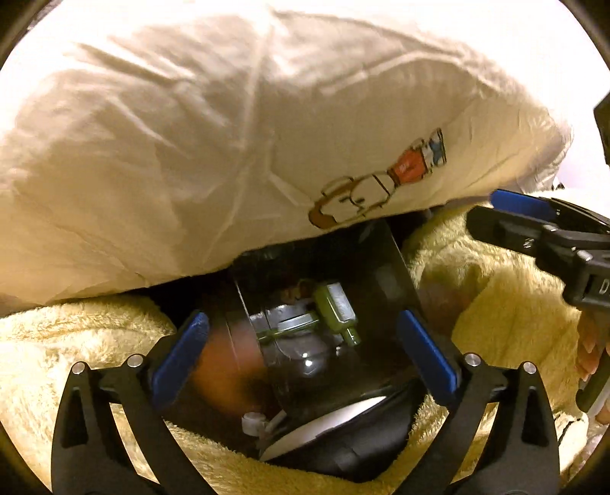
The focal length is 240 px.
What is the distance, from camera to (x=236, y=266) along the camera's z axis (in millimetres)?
241

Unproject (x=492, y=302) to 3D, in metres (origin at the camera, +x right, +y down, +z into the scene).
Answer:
(0.202, 0.062, 0.189)

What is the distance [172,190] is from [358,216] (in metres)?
0.159

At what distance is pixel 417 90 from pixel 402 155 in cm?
5.4

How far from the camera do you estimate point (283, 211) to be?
0.153 metres

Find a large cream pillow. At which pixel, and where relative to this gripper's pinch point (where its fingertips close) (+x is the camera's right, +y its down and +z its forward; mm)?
(191, 152), offset (-46, -72, -50)

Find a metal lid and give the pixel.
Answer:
(297, 343)

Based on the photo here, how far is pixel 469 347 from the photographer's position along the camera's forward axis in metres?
0.188

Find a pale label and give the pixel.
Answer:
[342, 304]

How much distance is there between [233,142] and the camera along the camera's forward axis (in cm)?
8.5

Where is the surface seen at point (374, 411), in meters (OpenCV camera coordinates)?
(0.082, 0.198, 0.220)

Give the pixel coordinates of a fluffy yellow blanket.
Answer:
[76,343]

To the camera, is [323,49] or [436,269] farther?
[436,269]

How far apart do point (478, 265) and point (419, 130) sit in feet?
0.709

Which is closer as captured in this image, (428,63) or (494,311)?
(428,63)

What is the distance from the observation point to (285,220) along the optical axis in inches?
6.54

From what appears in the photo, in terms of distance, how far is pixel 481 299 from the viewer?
0.207m

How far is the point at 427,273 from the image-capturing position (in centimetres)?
32.5

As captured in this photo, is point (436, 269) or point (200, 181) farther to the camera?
point (436, 269)

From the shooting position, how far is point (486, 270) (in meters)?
0.226

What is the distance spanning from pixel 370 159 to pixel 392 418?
0.865 ft
